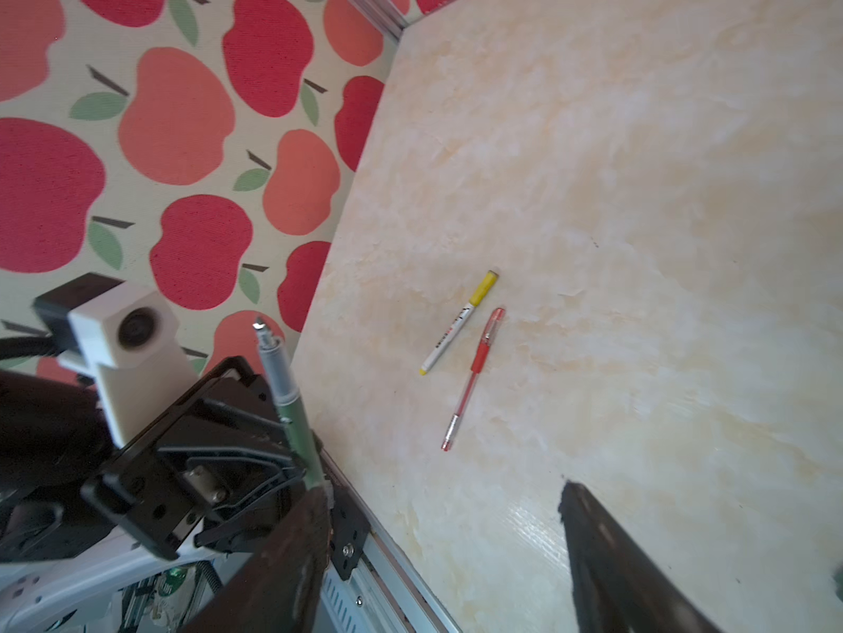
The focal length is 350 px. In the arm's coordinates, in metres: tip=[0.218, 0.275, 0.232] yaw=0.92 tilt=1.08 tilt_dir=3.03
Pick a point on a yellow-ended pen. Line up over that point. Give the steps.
Yellow-ended pen: pixel (487, 284)
Where the gripper would land: (660, 473)
Error right in the image ≈ -0.129 m
Error up in the image ≈ 0.172 m
Image right, in the arm's axes = (cos(yaw), sin(yaw)) = (cos(0.92), sin(0.92)) = (0.606, 0.796)
Image up, in the arm's axes = (-sin(yaw), cos(yaw)) = (-0.796, 0.606)
Move = error right × image right + error up × image up = -0.129 × (0.606, 0.796) + 0.172 × (-0.796, 0.606) = (-0.215, 0.002) m
Target = tip + move = (0.218, 0.275) + (-0.215, 0.002) = (0.003, 0.277) m
Distance to move = √((-0.215)² + 0.002²) = 0.215 m
Lined up to begin with (within 0.02 m)? 0.215 ≥ 0.02, so no
